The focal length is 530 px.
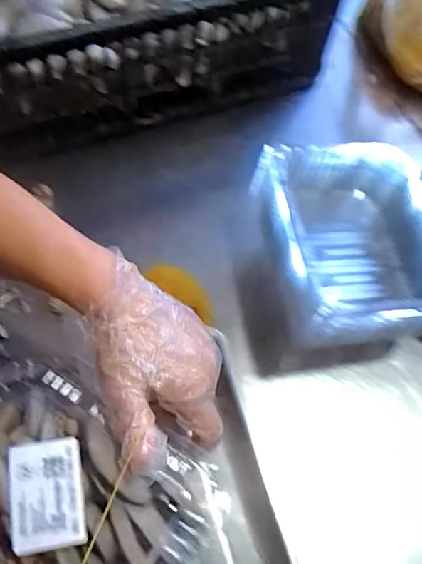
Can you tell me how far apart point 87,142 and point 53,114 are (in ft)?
0.190

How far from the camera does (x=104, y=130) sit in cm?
69.5

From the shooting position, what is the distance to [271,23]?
67.1 cm

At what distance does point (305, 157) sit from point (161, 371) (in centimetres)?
32.6

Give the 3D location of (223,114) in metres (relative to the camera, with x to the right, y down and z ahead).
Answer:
(0.017, -0.220, 0.725)

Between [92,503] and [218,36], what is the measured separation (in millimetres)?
580

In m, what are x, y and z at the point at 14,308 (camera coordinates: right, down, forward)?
(-0.215, 0.030, 0.574)

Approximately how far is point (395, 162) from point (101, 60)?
345 millimetres

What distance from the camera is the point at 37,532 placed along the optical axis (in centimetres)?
29.3

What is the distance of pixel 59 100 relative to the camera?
639 millimetres

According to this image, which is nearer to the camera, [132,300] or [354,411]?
[132,300]

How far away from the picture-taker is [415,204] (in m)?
0.543

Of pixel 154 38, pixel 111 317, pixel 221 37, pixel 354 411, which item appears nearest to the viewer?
pixel 111 317

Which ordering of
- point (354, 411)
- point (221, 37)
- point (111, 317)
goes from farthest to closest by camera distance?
point (221, 37) → point (354, 411) → point (111, 317)

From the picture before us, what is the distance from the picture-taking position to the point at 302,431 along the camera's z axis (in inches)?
20.58

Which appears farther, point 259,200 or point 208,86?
point 208,86

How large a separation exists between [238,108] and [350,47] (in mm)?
216

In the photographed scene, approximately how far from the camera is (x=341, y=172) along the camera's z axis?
1.898 feet

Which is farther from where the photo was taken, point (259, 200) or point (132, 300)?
point (259, 200)

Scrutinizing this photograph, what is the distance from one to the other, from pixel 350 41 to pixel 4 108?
19.67 inches

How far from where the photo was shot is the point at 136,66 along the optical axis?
2.120 ft

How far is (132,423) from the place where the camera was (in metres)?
0.314

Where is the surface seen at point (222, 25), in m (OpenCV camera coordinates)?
(0.014, -0.313, 0.679)
